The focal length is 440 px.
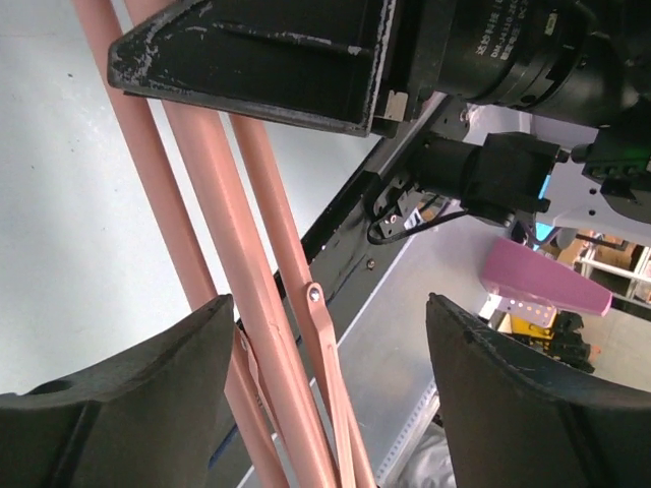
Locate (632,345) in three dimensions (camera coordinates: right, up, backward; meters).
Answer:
(2.747, -0.907, -3.822)

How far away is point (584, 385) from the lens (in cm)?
6.8

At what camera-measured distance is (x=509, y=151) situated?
1.339 ft

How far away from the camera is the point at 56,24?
21.5 cm

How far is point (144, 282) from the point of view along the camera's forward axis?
29.7cm

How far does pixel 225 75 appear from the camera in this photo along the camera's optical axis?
133 mm

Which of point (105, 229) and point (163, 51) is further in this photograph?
point (105, 229)

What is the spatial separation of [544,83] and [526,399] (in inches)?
5.43

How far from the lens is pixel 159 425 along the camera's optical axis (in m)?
0.085

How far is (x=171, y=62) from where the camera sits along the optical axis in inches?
5.17

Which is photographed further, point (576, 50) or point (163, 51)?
point (576, 50)

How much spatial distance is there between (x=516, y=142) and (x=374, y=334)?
28.4cm

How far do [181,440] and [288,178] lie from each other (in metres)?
0.284

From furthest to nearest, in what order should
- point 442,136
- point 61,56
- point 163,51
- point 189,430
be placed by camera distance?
point 442,136, point 61,56, point 163,51, point 189,430

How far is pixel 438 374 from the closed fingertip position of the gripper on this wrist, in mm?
43

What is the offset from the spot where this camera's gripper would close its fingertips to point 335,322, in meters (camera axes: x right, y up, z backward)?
(0.009, -0.066, -0.325)

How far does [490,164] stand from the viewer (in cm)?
41.8

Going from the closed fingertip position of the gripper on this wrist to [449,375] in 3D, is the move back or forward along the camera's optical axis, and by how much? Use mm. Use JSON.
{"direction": "back", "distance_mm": 32}

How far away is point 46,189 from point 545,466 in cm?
25.7

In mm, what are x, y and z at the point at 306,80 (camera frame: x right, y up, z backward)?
(-6, 50, -133)

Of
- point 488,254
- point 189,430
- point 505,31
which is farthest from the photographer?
point 488,254

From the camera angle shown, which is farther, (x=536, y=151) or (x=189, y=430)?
(x=536, y=151)

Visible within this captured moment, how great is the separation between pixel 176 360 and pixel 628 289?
179.24 inches

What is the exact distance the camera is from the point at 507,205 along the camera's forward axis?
0.406 metres

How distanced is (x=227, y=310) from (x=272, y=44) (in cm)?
8.2

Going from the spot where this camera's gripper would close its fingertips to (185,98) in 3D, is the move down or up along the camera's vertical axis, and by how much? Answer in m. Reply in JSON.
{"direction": "up", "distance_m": 0.064}

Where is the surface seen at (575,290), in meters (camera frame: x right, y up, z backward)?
(0.414, -0.077, -0.713)
